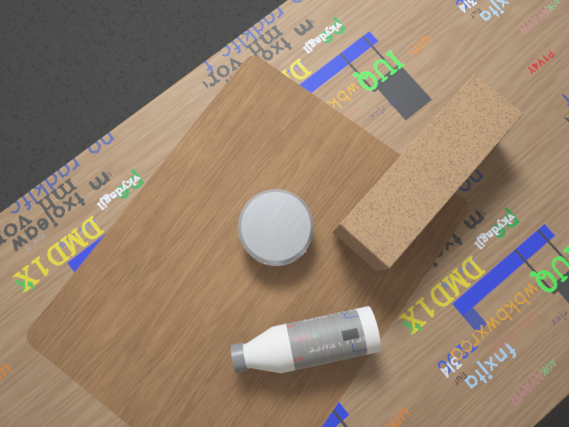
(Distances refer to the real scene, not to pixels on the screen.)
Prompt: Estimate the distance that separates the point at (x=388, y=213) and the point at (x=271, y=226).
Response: 127 mm.

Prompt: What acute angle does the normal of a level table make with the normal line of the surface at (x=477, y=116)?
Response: 0 deg.

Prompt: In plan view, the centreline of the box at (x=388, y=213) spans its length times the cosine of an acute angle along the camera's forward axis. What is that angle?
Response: 42 deg.

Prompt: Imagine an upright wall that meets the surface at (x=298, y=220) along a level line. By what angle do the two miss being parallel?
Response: 90 deg.

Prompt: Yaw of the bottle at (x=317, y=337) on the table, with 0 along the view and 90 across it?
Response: 78 deg.

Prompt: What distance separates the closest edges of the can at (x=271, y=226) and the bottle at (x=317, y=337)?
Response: 64 mm.

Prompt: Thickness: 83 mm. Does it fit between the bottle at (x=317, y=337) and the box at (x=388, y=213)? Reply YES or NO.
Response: NO.

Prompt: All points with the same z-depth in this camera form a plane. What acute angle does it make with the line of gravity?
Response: 81 deg.

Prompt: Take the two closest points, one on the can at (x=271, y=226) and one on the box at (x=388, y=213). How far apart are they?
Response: 24 mm.

